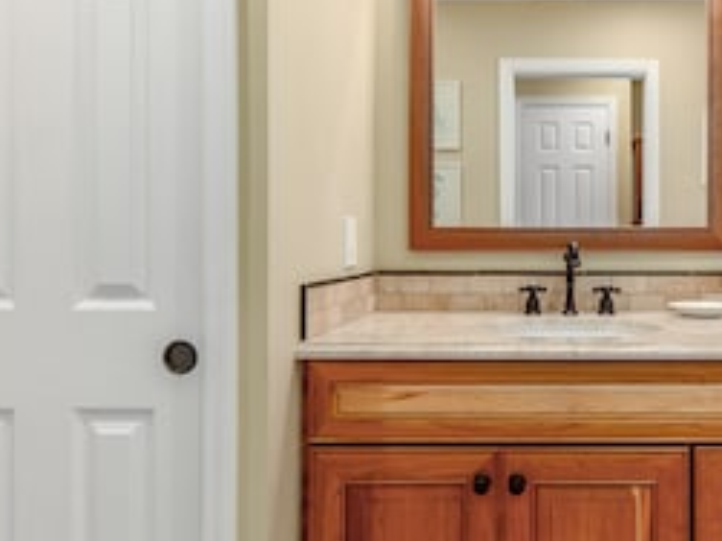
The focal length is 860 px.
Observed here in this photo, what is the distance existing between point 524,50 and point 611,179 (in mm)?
446

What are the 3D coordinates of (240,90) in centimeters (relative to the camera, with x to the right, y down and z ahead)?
(-21, -33, 162)

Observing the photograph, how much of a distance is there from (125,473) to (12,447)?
212mm

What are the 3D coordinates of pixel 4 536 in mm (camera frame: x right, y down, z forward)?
(-640, 490, 1770)

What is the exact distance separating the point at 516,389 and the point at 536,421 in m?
0.08

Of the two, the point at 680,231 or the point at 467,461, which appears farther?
the point at 680,231

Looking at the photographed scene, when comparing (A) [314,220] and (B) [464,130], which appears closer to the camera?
(A) [314,220]

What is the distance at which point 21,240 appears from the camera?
173 centimetres

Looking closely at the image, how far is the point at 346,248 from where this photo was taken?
2220 millimetres

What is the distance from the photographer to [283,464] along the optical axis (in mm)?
1767

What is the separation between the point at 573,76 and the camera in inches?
92.3

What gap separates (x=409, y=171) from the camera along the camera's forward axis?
2492 millimetres

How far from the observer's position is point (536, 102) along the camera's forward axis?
2369mm

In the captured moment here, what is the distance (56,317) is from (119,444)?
0.86 feet

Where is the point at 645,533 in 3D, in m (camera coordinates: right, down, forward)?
(0.59, 0.55, 1.72)

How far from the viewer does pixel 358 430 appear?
72.1 inches

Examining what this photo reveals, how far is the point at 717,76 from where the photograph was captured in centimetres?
229

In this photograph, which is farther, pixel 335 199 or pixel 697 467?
pixel 335 199

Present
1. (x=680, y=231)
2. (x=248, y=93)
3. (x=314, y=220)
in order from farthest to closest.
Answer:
1. (x=680, y=231)
2. (x=314, y=220)
3. (x=248, y=93)

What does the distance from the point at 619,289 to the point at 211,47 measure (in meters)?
1.36

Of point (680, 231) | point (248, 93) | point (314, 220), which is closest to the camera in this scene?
point (248, 93)

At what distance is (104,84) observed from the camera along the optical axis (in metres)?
1.69

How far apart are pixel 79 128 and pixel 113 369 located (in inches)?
17.8
